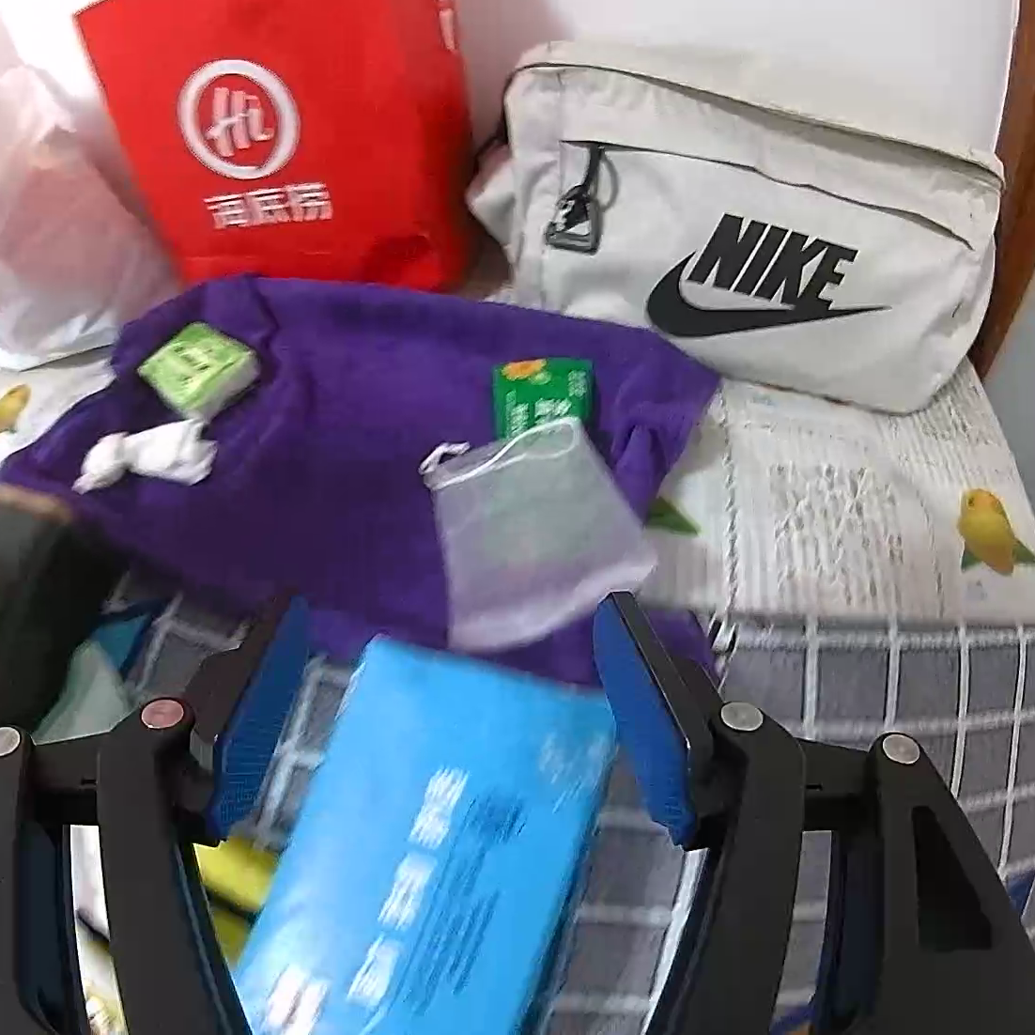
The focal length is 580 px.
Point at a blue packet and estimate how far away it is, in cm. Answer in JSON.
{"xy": [426, 872], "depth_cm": 13.5}
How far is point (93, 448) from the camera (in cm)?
31.6
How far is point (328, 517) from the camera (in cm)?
28.8
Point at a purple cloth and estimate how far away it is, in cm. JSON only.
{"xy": [316, 502], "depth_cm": 29.5}
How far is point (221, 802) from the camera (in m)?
0.061
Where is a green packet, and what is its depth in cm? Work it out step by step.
Location: (551, 388)
Opposite edges: (494, 401), (592, 391)
Size in pixels = sqrt((592 - 494)^2 + (401 - 391)^2) = 99 px
Actual size ≈ 5.4 cm
Distance = focal length * actual size / size in pixels = 580 * 5.4 / 99 = 31.6 cm
